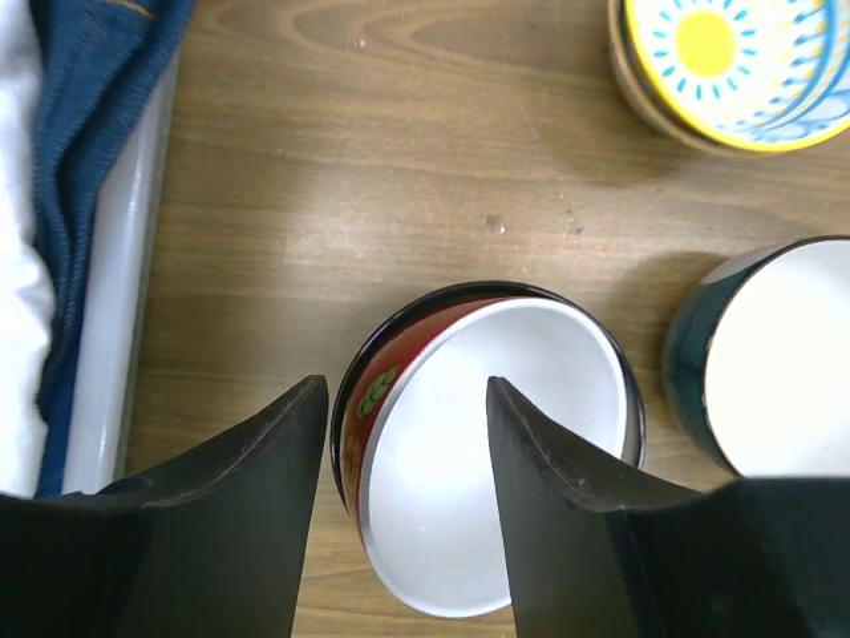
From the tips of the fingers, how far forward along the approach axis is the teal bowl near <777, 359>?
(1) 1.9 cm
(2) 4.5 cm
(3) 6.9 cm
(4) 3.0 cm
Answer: (3) 6.9 cm
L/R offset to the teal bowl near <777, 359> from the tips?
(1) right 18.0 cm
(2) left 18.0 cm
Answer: (1) right 18.0 cm
